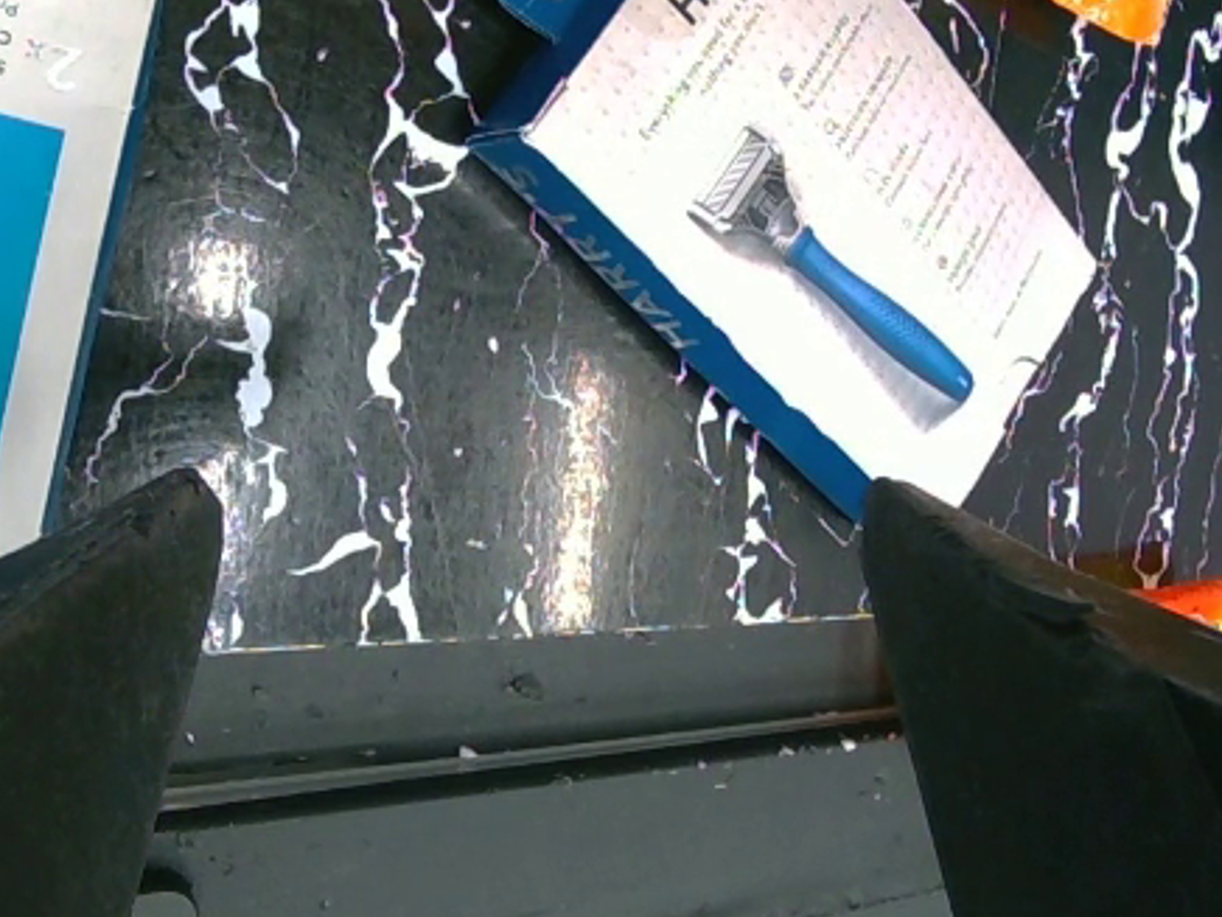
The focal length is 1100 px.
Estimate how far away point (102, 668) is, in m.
0.108
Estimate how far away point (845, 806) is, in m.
0.375
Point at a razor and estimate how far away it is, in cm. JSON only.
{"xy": [746, 208], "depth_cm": 28.7}
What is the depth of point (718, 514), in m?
0.338
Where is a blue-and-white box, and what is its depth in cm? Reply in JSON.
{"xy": [730, 21], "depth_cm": 27.9}
